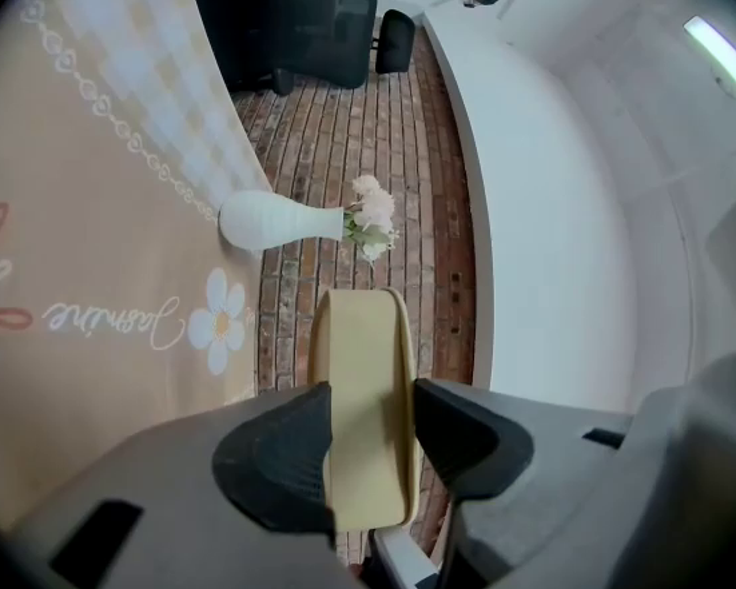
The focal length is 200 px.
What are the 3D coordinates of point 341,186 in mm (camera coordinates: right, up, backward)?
(-99, 400, -681)

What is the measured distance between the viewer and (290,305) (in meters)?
0.628

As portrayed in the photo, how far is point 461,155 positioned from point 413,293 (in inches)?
28.19

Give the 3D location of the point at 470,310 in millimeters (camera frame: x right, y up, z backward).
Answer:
(399, -65, -733)

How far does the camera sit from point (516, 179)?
652 mm

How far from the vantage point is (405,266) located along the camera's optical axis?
2.303 ft

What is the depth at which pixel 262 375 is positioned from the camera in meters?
0.600

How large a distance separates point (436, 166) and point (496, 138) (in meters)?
0.321

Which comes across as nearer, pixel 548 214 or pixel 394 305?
pixel 394 305

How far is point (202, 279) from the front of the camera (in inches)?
9.87

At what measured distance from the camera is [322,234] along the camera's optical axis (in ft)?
1.087

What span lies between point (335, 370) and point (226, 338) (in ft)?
1.123

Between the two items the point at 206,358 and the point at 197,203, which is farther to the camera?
the point at 206,358

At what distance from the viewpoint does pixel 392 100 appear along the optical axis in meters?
0.753

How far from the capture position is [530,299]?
24.39 inches

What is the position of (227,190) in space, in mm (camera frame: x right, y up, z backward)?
(-243, 177, -280)

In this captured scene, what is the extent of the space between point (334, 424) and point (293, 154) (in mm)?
879

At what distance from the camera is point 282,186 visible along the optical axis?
646 millimetres

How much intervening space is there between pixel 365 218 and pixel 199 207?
0.248 m

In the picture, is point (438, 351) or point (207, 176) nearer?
point (207, 176)

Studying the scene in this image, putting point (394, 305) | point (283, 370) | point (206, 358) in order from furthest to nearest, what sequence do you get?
1. point (283, 370)
2. point (206, 358)
3. point (394, 305)

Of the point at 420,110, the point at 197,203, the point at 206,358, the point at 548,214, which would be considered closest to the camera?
the point at 197,203

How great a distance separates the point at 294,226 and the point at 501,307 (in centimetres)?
65.0
